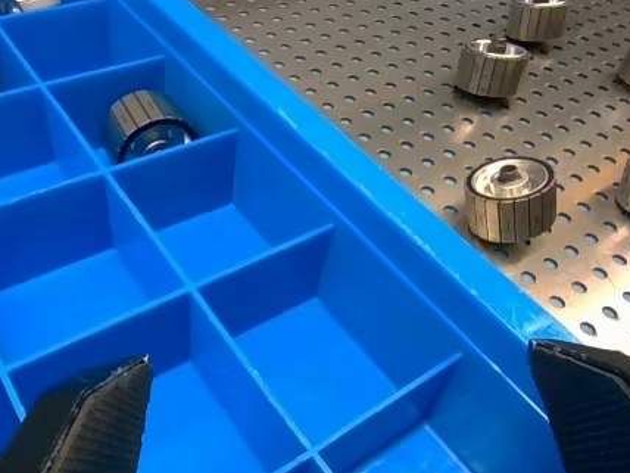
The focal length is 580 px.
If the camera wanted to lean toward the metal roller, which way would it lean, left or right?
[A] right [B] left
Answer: A
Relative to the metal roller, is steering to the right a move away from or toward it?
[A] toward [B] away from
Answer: A
